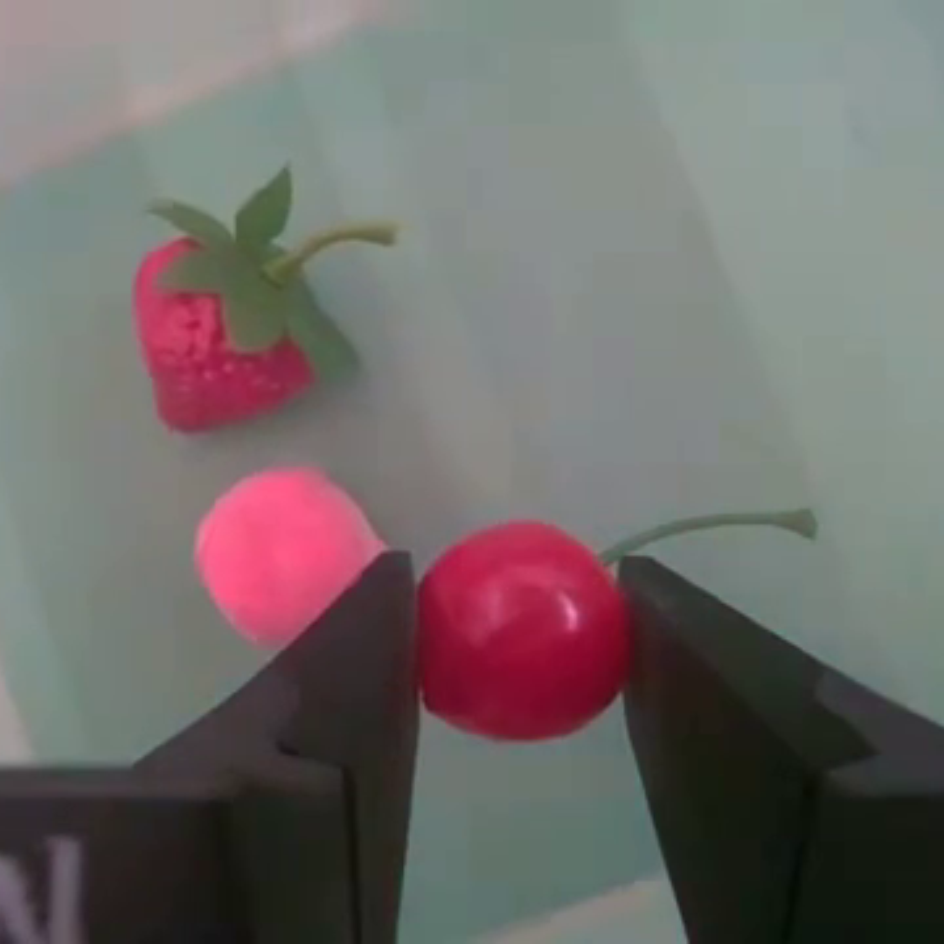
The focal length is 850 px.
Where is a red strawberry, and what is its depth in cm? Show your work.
Position in the image: (242, 342)
Edges: (245, 204), (296, 394)
Size in the image = √((296 − 245)² + (394 − 204)²) = 197 px
Physical size ≈ 3.1 cm
Distance from the camera = focal length × physical size / size in the image = 850 × 3.1 / 197 = 13.4 cm
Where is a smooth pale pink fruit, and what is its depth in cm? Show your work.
Position in the image: (287, 541)
Edges: (220, 607), (338, 488)
Size in the image = √((338 − 220)² + (607 − 488)²) = 168 px
Physical size ≈ 2.7 cm
Distance from the camera = focal length × physical size / size in the image = 850 × 2.7 / 168 = 13.7 cm
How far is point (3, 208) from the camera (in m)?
0.167
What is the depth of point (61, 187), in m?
0.167
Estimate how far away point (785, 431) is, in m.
0.156
